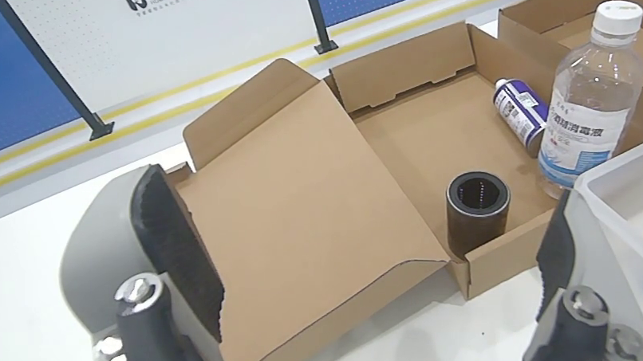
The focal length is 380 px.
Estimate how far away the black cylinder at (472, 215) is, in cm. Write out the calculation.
Real span ≈ 4.8 cm
Edges: (446, 215), (507, 215)
Span in pixels = 507 - 446 = 61 px
Distance = focal length × real span / span in pixels = 380 × 4.8 / 61 = 29.9 cm
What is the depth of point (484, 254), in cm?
28.0
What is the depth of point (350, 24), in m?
2.603
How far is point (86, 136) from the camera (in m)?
2.277
